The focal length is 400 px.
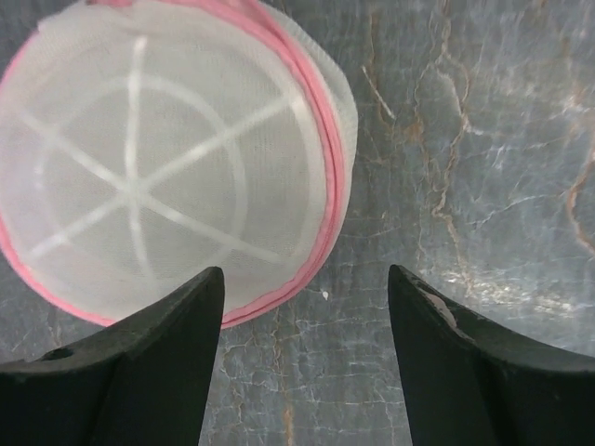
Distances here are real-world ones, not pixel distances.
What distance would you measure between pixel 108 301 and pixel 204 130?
94 mm

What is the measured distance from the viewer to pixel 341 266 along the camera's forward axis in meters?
0.236

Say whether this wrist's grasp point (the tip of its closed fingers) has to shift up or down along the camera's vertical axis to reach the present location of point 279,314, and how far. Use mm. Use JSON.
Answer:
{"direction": "down", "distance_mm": 38}

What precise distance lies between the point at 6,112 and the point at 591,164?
0.916 ft

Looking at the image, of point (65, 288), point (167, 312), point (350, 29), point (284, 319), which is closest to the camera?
point (167, 312)

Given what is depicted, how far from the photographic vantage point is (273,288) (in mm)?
185

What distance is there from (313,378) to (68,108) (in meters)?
0.197

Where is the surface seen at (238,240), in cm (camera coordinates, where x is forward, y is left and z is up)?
(17.6, 2.6, -0.8)

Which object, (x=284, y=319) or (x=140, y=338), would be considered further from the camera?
(x=284, y=319)

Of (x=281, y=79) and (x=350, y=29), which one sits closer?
(x=281, y=79)

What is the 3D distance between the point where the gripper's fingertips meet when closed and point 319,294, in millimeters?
96

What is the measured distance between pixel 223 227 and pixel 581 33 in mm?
197

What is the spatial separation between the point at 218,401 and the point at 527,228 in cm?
21.8

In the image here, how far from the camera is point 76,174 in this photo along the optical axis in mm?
177

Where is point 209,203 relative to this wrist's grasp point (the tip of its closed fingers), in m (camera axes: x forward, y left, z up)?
(0.023, 0.040, 0.028)

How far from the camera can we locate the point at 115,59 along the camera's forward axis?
16.7cm

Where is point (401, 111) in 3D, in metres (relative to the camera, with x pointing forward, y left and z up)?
(0.217, -0.056, 0.060)

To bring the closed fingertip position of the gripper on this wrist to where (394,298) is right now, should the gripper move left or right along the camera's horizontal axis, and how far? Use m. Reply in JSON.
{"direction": "right", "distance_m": 0.030}

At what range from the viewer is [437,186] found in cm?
21.8

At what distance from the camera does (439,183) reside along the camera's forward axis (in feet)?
0.712

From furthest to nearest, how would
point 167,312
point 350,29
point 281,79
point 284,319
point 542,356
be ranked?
1. point 284,319
2. point 350,29
3. point 281,79
4. point 167,312
5. point 542,356

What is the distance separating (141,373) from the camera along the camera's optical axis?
76mm

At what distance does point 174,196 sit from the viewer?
172mm

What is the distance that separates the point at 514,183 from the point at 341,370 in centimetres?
14.6

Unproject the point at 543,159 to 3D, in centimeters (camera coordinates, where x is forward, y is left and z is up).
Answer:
(20.4, -12.8, 3.3)

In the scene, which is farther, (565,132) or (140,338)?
(565,132)

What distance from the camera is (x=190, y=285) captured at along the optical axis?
12.2cm
